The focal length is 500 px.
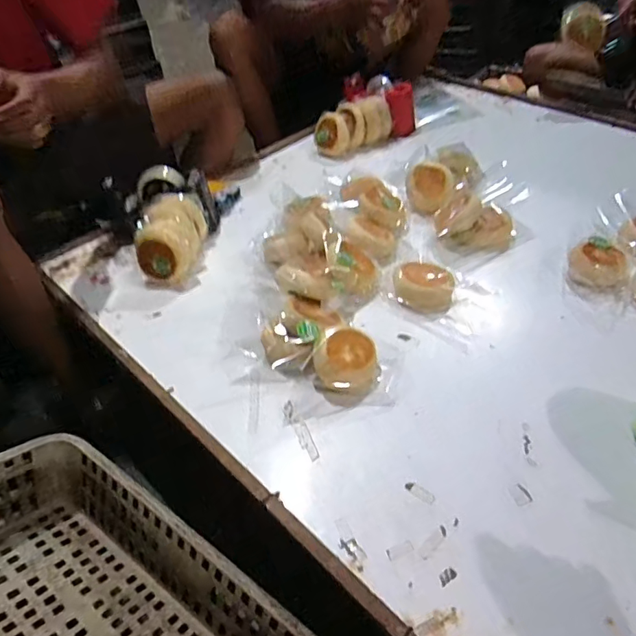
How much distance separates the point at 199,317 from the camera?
0.835 m

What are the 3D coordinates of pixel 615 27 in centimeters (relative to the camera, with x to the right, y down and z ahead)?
(80.1, -76.9, 137.0)

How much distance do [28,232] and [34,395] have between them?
1.146ft

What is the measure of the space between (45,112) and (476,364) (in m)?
0.761

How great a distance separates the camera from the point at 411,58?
1779 mm

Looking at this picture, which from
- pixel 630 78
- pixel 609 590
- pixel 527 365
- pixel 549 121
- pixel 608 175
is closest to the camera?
pixel 609 590

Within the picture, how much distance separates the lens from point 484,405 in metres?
0.653

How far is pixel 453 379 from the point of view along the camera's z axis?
683mm

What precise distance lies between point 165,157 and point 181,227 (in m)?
0.409

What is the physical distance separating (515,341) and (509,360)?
0.130 feet

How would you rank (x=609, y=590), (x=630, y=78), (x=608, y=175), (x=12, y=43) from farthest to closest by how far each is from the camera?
(x=630, y=78) > (x=608, y=175) > (x=12, y=43) > (x=609, y=590)

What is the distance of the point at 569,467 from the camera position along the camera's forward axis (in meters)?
0.576

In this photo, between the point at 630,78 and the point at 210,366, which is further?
the point at 630,78

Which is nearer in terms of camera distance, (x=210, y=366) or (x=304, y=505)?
(x=304, y=505)

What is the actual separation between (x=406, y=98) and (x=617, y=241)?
24.59 inches

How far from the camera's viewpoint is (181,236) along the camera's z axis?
0.909 meters

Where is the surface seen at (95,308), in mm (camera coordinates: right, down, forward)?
(-384, -10, 896)

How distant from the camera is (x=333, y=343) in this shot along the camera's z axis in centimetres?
67.4

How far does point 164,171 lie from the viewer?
102.0 cm

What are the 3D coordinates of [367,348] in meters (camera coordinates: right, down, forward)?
(0.072, 0.047, 0.692)

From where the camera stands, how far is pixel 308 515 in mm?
561

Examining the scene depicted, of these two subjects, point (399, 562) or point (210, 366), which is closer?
point (399, 562)

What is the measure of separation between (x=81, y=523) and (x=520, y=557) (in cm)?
68.3
